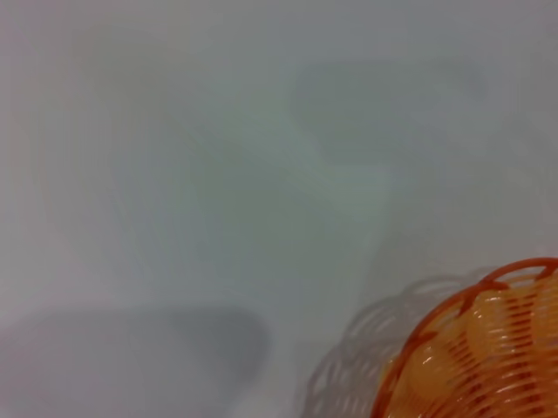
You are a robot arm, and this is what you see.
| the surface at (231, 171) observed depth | 25.1 cm. |
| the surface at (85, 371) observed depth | 20.7 cm. |
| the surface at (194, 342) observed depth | 21.6 cm. |
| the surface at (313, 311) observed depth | 22.7 cm. |
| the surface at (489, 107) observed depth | 28.4 cm. |
